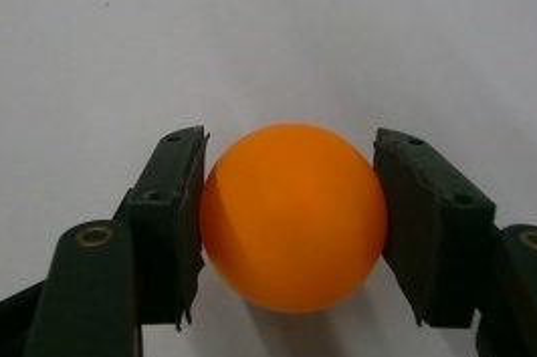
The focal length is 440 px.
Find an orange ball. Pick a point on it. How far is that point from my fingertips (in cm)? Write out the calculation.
Where the fingertips would meet: at (279, 162), depth ≈ 11.2 cm
Orange ball: at (291, 210), depth ≈ 7.8 cm
Ahead = object depth - fingertip depth = 7.8 - 11.2 = -3.4 cm
Right of the fingertips ≈ -0.1 cm
Down from the fingertips ≈ 0.6 cm
Total distance = √(ahead² + right² + down²) = √((-3.4)² + (-0.1)² + 0.6²) = 3.5 cm
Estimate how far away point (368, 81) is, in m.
0.14
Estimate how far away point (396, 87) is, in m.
0.14
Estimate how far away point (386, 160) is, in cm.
9.0
